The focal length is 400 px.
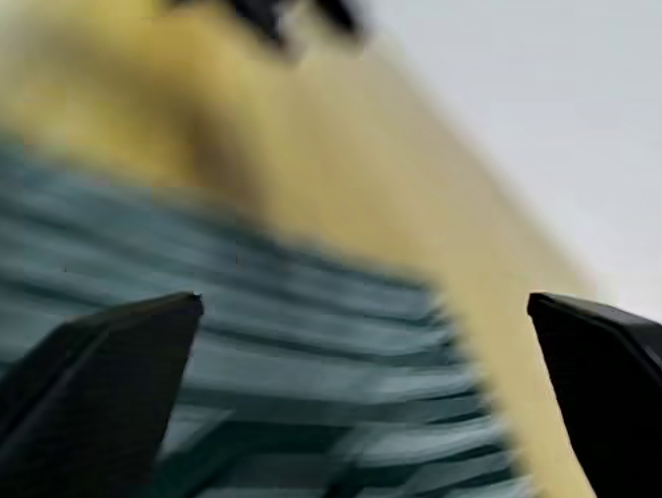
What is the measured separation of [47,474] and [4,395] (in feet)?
0.038

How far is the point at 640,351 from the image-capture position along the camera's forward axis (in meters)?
0.061

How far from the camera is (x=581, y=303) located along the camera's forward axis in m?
0.079

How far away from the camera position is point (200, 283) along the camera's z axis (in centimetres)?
22.8

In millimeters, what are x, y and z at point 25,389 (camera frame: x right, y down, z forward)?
(-40, 18, 51)

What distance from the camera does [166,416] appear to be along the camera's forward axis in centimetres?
8.1

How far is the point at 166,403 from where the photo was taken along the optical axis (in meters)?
0.080

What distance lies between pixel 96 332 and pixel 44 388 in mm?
11

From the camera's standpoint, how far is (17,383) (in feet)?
0.170

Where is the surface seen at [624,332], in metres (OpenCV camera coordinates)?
(0.047, 0.013, 0.064)

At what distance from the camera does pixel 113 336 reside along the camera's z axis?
63 mm

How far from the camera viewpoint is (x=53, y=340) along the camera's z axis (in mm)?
59

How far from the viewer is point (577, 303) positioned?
79mm

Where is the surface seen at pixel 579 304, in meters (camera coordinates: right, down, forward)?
(0.048, 0.011, 0.078)
